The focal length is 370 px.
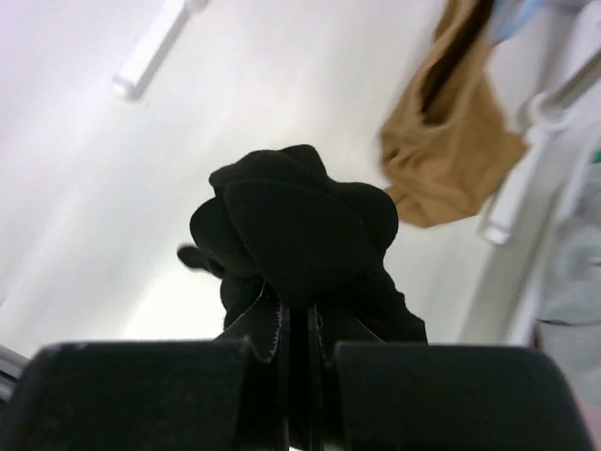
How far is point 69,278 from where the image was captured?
0.438 meters

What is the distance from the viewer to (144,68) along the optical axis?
0.485 metres

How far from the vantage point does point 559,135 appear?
46.8 centimetres

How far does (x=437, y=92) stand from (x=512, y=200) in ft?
0.701

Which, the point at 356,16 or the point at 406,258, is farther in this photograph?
the point at 356,16

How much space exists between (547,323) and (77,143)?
57.4 cm

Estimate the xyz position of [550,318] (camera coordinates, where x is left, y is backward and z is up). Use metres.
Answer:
(-0.217, -0.321, -0.078)

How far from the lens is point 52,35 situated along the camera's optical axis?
1.714 ft

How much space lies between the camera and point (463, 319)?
42.2cm

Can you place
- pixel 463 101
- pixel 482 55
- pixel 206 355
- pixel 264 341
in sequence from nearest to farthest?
pixel 206 355, pixel 264 341, pixel 482 55, pixel 463 101

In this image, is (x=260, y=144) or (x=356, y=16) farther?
(x=356, y=16)

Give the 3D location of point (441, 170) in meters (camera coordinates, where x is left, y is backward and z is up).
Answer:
(-0.159, -0.424, 0.068)

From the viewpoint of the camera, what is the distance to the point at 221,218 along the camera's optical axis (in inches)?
5.50

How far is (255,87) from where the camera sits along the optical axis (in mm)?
498

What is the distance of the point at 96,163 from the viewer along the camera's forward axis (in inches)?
18.64

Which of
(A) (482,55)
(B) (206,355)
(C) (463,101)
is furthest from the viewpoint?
(C) (463,101)

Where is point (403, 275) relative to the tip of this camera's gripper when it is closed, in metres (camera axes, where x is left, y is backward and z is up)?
(-0.119, -0.285, -0.035)

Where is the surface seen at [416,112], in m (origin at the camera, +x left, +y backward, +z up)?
(-0.089, -0.291, 0.093)

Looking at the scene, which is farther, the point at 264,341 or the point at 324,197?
the point at 324,197

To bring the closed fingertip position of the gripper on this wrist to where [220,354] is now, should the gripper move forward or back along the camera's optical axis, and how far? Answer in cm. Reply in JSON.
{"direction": "back", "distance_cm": 10.9}

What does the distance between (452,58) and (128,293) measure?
0.411m

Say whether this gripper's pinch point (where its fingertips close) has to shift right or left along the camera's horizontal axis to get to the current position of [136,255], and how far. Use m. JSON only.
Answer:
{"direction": "left", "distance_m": 0.201}

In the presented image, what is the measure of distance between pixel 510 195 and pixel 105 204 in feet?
1.636

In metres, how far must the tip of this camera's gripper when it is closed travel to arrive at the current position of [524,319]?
0.267

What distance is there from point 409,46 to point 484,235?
0.281 meters

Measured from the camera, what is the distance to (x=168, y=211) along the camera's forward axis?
457mm

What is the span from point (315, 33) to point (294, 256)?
48.8 centimetres
